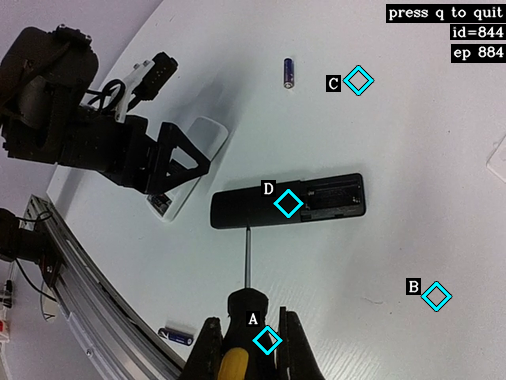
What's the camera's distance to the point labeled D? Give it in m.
0.237 m.
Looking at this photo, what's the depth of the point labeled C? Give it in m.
0.258 m.
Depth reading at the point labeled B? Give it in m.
0.164 m.
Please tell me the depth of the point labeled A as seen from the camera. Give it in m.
0.084 m.
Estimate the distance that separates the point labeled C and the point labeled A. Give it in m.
0.267 m.
